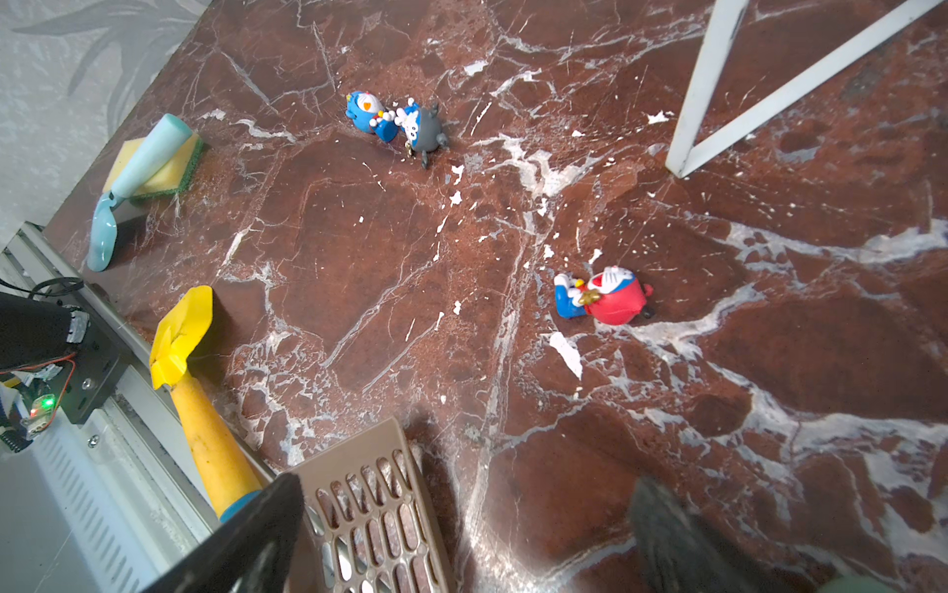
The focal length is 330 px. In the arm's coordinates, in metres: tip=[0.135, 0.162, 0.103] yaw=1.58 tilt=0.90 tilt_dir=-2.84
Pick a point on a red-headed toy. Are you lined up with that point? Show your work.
Red-headed toy: at (613, 295)
Going straight down, the gripper lands at: (520, 465)
Error right in the image ~ 0.058 m
Error up in the image ~ 0.073 m
Image right, in the arm's axes = (cos(yaw), sin(yaw)) = (cos(1.58), sin(1.58)) = (-0.009, 1.000)
Image up, in the arm's axes = (-sin(yaw), cos(yaw)) = (-1.000, -0.009)
Move = error right * image right + error up * image up = 0.058 * (-0.009, 1.000) + 0.073 * (-1.000, -0.009) = (-0.074, 0.057) m
Goal = tip + move = (0.135, 0.162) + (-0.074, 0.057) = (0.061, 0.219) m
Distance to move = sqrt((-0.074)**2 + 0.057**2) = 0.093 m
Lined up (within 0.02 m)? 0.093 >= 0.02, so no
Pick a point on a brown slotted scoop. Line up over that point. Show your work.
Brown slotted scoop: at (370, 546)
Going straight down, the gripper lands at: (520, 465)
Error right in the image ~ -0.087 m
Error up in the image ~ -0.040 m
Image right, in the arm's axes = (cos(yaw), sin(yaw)) = (cos(1.58), sin(1.58)) = (-0.009, 1.000)
Image up, in the arm's axes = (-sin(yaw), cos(yaw)) = (-1.000, -0.009)
Move = error right * image right + error up * image up = -0.087 * (-0.009, 1.000) + (-0.040) * (-1.000, -0.009) = (0.041, -0.087) m
Goal = tip + move = (0.135, 0.162) + (0.041, -0.087) = (0.176, 0.075) m
Distance to move = sqrt(0.041**2 + (-0.087)**2) = 0.096 m
Lined up before the move (within 0.02 m)? 0.096 >= 0.02, so no
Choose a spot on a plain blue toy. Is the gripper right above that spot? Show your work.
Plain blue toy: at (367, 112)
Going straight down, the gripper lands at: (520, 465)
Error right in the image ~ -0.107 m
Error up in the image ~ 0.253 m
Image right, in the arm's axes = (cos(yaw), sin(yaw)) = (cos(1.58), sin(1.58)) = (-0.009, 1.000)
Image up, in the arm's axes = (-sin(yaw), cos(yaw)) = (-1.000, -0.009)
Move = error right * image right + error up * image up = -0.107 * (-0.009, 1.000) + 0.253 * (-1.000, -0.009) = (-0.252, -0.109) m
Goal = tip + move = (0.135, 0.162) + (-0.252, -0.109) = (-0.117, 0.053) m
Distance to move = sqrt((-0.252)**2 + (-0.109)**2) = 0.275 m
Lined up (within 0.02 m)? 0.275 >= 0.02, so no
